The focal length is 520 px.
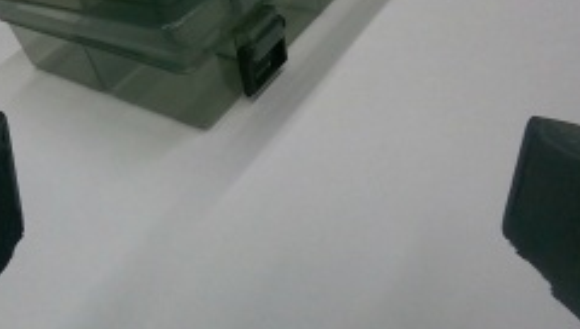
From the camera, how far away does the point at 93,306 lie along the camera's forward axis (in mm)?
165

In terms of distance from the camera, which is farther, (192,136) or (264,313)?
(192,136)

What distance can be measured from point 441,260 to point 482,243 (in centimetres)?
1.4

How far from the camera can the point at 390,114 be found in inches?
8.31

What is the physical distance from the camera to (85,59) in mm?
230

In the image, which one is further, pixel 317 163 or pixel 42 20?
pixel 42 20

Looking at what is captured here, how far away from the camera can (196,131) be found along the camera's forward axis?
0.717 ft

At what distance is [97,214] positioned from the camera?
0.192m

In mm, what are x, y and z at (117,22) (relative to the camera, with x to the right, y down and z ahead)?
(-67, -55, 194)

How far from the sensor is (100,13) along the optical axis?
0.202m

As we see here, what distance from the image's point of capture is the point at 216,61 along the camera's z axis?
0.669 ft

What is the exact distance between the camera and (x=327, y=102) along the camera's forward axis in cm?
22.0

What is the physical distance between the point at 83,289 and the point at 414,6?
19.8 centimetres

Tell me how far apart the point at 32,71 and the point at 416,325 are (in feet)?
0.757

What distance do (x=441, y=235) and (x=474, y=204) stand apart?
0.056ft

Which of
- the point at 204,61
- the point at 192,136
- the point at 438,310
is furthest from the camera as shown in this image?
the point at 192,136

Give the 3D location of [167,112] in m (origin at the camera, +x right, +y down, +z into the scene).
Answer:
(-0.053, -0.023, 0.223)

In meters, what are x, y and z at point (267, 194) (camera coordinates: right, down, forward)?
(-0.009, 0.011, 0.190)

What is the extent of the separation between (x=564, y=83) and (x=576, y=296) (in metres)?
0.148

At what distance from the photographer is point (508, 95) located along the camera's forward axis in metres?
0.211

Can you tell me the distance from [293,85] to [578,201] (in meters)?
0.159

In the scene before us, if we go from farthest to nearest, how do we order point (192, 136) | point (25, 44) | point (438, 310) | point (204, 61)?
point (25, 44)
point (192, 136)
point (204, 61)
point (438, 310)
